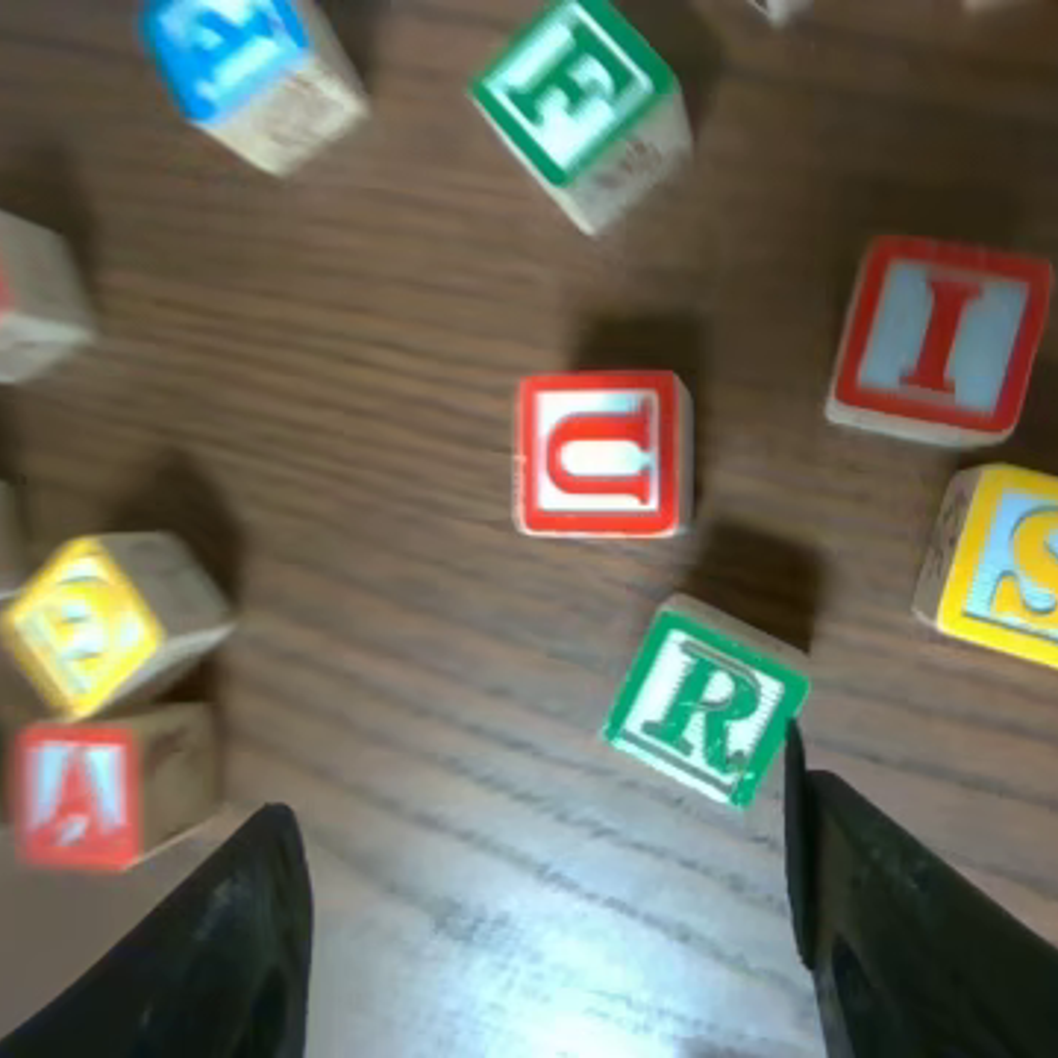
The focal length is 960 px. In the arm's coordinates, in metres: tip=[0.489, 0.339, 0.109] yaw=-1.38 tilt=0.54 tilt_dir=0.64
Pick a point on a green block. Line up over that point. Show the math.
Green block: pixel (718, 686)
Spot straight below the gripper: (636, 739)
Error right in the picture ≈ 0.015 m
Error up in the picture ≈ 0.010 m
Picture right, in the arm's axes = (cos(yaw), sin(yaw)) = (cos(-1.38), sin(-1.38)) = (0.190, -0.982)
Picture up, in the arm's axes = (-sin(yaw), cos(yaw)) = (0.982, 0.190)
Move = error right × picture right + error up × picture up = 0.015 × (0.190, -0.982) + 0.010 × (0.982, 0.190) = (0.013, -0.013) m
New position = tip + move = (0.489, 0.339) + (0.013, -0.013) = (0.502, 0.326) m
Length of the move = √(0.013² + (-0.013)²) = 0.018 m
Lined up before the move (within 0.02 m)? 0.018 < 0.02, so yes
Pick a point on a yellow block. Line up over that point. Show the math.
Yellow block: pixel (77, 630)
Spot straight below the gripper: (636, 739)
Error right in the picture ≈ -0.121 m
Error up in the picture ≈ 0.017 m
Picture right, in the arm's axes = (cos(yaw), sin(yaw)) = (cos(-1.38), sin(-1.38)) = (0.190, -0.982)
Picture up, in the arm's axes = (-sin(yaw), cos(yaw)) = (0.982, 0.190)
Move = error right × picture right + error up × picture up = -0.121 × (0.190, -0.982) + 0.017 × (0.982, 0.190) = (-0.006, 0.122) m
New position = tip + move = (0.489, 0.339) + (-0.006, 0.122) = (0.483, 0.461) m
Length of the move = √((-0.006)² + 0.122²) = 0.122 m
Lined up before the move (within 0.02 m)? 0.122 ≥ 0.02, so no
